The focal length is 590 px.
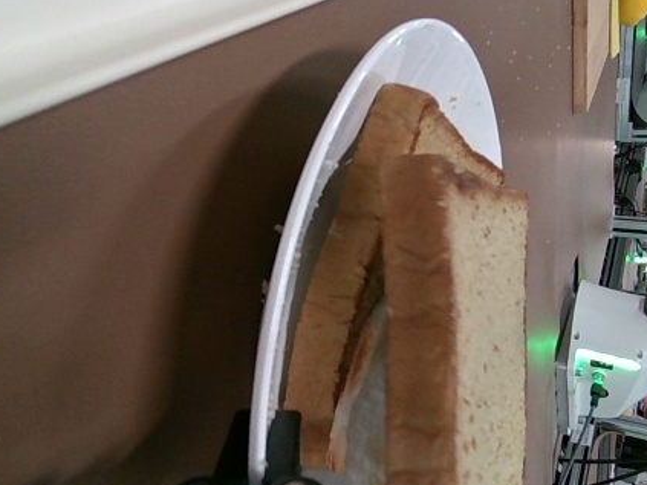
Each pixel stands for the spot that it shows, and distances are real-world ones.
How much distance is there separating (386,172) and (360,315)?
41 mm

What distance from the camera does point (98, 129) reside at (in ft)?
0.406

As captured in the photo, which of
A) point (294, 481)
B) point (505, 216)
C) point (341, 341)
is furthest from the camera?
point (505, 216)

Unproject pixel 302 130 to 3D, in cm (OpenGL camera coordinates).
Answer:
(-0.7, 3.7, -19.3)

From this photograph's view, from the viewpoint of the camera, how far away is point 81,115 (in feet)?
0.393

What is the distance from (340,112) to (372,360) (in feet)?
0.227

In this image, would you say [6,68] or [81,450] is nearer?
[6,68]

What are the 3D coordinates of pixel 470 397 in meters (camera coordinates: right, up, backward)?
(0.040, -0.042, -0.164)

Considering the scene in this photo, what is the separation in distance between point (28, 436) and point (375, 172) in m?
0.107

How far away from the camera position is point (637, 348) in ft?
2.529

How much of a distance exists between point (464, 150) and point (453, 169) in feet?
0.132

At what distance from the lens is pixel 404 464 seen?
5.98 inches

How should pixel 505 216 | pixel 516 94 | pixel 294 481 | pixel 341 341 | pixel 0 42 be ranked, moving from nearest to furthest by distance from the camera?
pixel 0 42 < pixel 294 481 < pixel 341 341 < pixel 505 216 < pixel 516 94

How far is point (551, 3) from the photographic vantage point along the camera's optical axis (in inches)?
22.21

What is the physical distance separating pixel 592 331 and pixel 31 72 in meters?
0.809

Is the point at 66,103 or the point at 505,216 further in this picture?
the point at 505,216

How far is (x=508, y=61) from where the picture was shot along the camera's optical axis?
1.416 ft

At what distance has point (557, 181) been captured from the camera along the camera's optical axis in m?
0.674

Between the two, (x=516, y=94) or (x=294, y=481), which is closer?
(x=294, y=481)

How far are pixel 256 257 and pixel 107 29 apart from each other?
78 mm

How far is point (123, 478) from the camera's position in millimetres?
138

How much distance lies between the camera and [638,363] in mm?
770

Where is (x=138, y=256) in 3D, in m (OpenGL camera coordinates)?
(-0.043, -0.003, -0.136)
